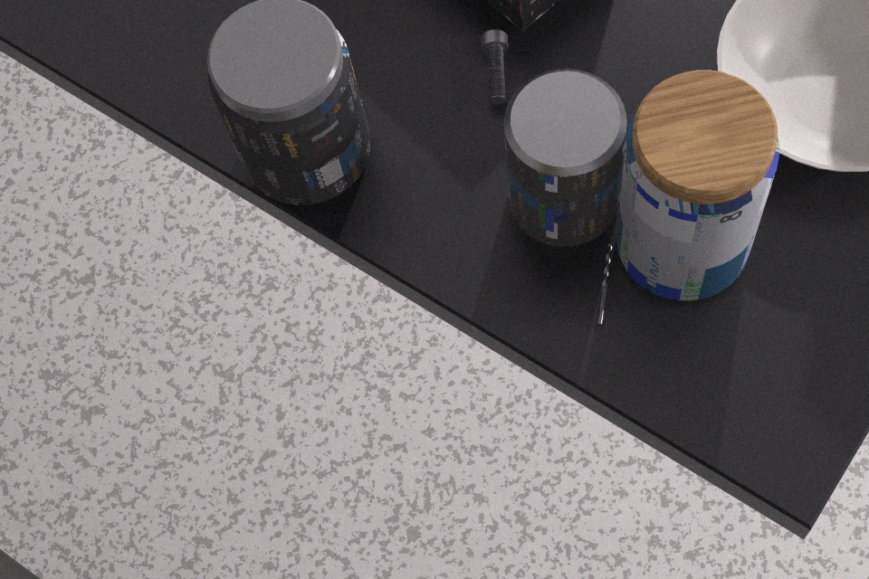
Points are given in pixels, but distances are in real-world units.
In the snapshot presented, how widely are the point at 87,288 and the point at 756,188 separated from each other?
116.9 cm

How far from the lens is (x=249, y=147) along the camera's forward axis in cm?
87.8

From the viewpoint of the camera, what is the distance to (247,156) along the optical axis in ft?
2.943

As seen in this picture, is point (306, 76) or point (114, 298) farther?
point (114, 298)

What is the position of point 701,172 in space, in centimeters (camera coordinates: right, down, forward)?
(14.7, -6.5, 76.3)

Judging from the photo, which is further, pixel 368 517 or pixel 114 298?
pixel 114 298

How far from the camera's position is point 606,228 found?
91.6 centimetres

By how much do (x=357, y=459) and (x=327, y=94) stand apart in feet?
2.840

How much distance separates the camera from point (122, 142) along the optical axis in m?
1.841

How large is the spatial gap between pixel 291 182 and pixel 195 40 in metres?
0.167

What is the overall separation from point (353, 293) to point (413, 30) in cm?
76.5

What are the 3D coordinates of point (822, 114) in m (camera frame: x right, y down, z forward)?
(0.263, -0.119, 0.938)

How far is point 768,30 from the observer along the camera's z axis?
954mm

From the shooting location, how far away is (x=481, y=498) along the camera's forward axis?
161.8 centimetres

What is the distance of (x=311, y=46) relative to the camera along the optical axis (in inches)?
33.33

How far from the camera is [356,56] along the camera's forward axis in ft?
3.250

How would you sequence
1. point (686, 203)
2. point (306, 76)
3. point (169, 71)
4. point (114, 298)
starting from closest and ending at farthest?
point (686, 203) < point (306, 76) < point (169, 71) < point (114, 298)
